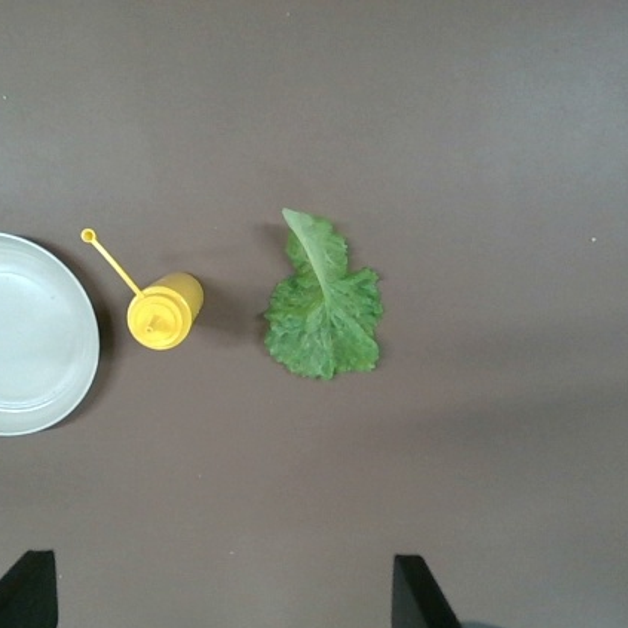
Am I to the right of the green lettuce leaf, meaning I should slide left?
No
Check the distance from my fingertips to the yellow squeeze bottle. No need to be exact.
~11 inches
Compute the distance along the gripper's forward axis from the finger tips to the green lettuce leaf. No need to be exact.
~15 inches
